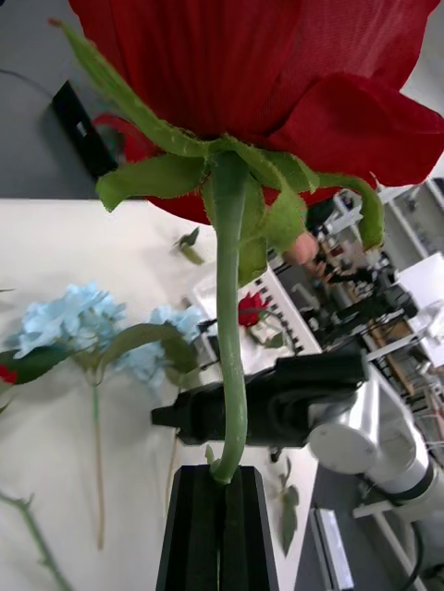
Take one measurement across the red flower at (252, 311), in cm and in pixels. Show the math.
Real size ~ 7.2 cm
Edge pixels: (252, 295), (252, 325)
Size in pixels = 325 - 295 = 30 px
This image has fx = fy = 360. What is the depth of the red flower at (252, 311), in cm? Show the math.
Depth = focal length * real size / size in pixels = 360 * 7.2 / 30 = 86.4 cm
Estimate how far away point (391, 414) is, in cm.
38.1
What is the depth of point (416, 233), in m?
4.611
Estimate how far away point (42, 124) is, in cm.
196.9
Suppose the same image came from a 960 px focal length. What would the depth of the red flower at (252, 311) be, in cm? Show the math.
Depth = focal length * real size / size in pixels = 960 * 7.2 / 30 = 230.4 cm
